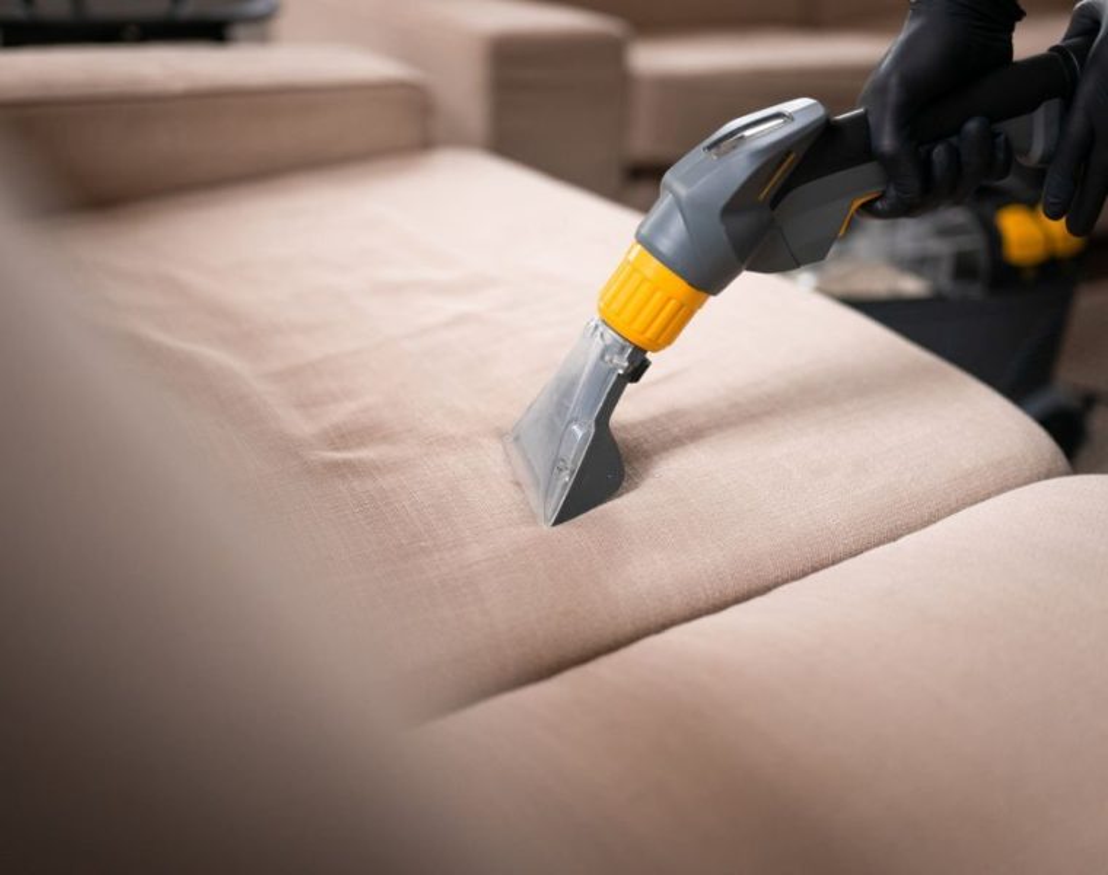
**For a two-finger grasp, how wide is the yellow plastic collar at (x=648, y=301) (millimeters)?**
47 millimeters or so.

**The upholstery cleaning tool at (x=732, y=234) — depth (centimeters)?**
That's 84.8 centimeters.

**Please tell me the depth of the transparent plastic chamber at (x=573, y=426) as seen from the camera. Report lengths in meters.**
Its depth is about 0.887 meters.

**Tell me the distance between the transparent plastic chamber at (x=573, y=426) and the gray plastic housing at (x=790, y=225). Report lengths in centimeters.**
I'd say 16.1 centimeters.

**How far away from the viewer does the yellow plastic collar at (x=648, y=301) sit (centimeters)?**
Looks like 86.3 centimeters.

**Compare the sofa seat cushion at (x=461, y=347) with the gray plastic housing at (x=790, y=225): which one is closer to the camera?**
The gray plastic housing is nearer the lens.

